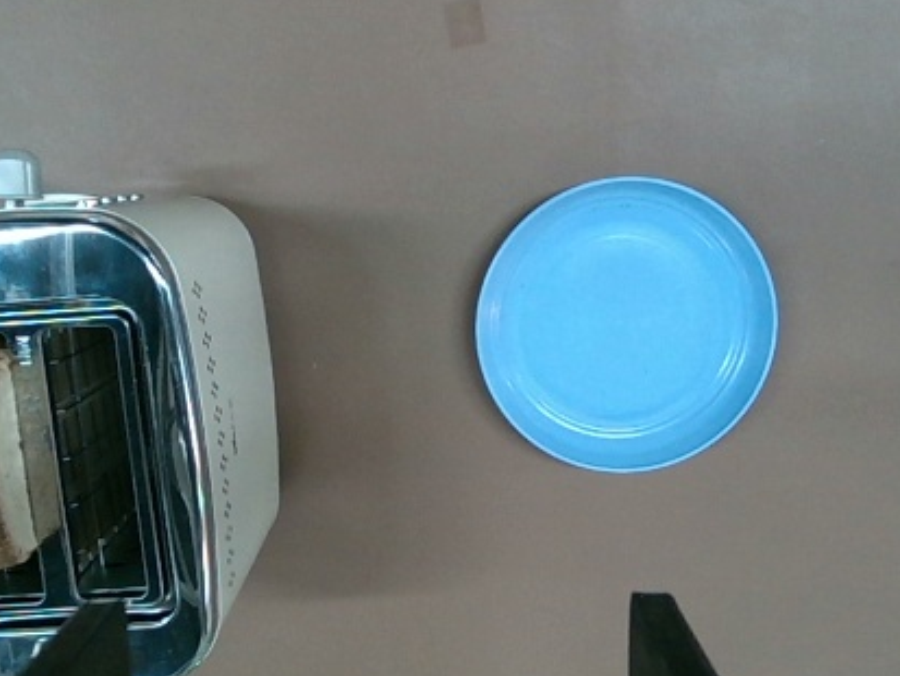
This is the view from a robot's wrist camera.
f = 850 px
Query: Operator question: is the blue plate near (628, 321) to the gripper's left in this view? Yes or no?
Result: No
Query: Is the toaster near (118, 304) still farther away than 0.4 m along the line the tool tip is pointing? Yes or no?
Result: No
Query: If I want the jaws centered on the blue plate vertically in the wrist view, how far up or down do I go?
Result: 0.007 m up
Query: How far must I translate sideways so my jaws align with the toaster?
Result: 0.139 m to the left
